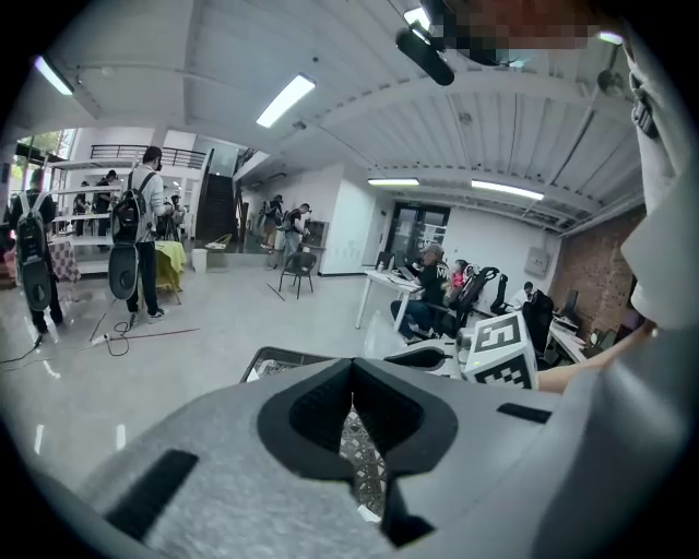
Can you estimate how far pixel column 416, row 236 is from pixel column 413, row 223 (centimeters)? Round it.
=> roughly 40 centimeters
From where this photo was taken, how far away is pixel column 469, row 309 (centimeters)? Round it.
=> Somewhere near 148 centimeters.
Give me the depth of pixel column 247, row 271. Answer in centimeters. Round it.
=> Somewhere near 311 centimeters.
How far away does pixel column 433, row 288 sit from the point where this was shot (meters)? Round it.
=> Approximately 1.64 meters.
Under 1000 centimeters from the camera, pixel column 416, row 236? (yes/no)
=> yes
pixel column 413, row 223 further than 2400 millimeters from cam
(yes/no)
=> yes
